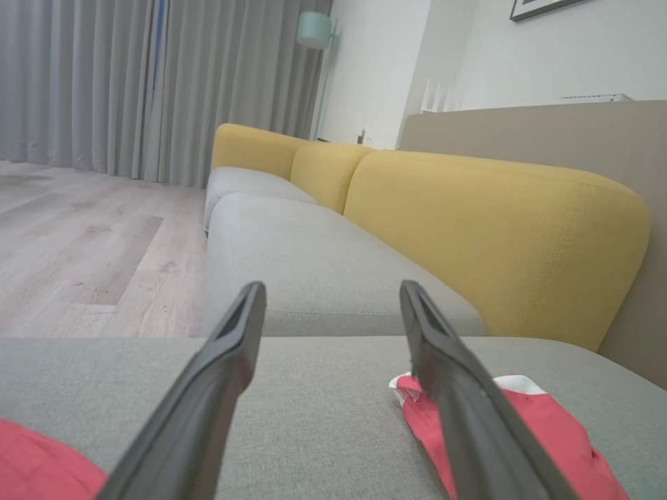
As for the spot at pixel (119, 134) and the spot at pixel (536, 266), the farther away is the spot at pixel (119, 134).
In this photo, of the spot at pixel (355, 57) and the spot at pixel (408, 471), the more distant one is the spot at pixel (355, 57).
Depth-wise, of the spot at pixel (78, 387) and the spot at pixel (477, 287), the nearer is the spot at pixel (78, 387).
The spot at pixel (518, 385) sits 31.7 centimetres from the camera.
